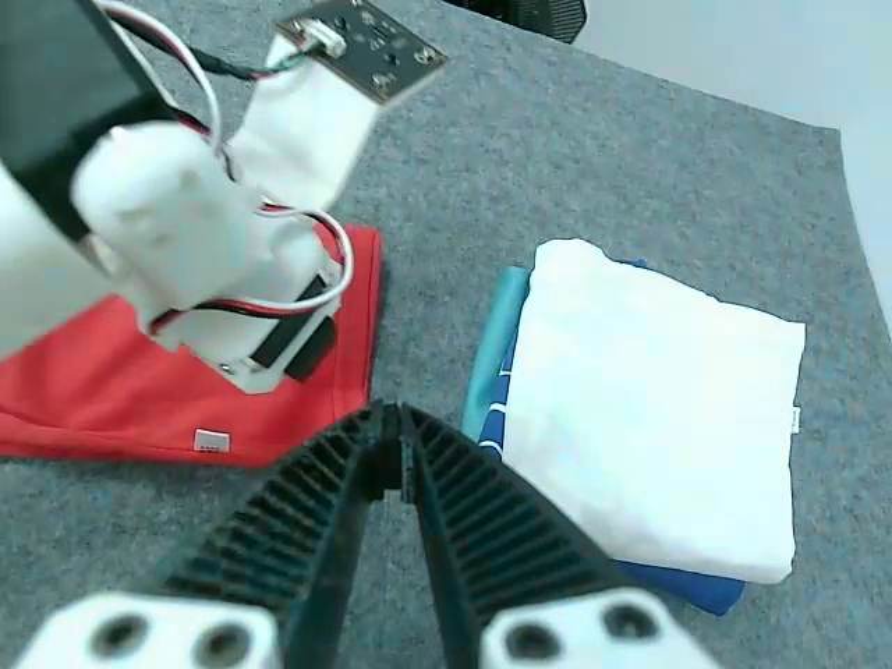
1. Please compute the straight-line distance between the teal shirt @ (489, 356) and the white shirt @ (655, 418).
97 millimetres.
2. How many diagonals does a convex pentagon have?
Five diagonals
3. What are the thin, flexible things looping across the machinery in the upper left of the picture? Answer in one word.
Wires
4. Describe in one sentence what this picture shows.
A black gripper and a mostly white robot arm are above a grey fabric surface, with a folded red cloth on the left and a stack of folded white, blue and teal cloths on the right.
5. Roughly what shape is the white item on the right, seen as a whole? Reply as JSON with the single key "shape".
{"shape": "square"}
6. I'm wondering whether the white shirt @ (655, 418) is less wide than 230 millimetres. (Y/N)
Y.
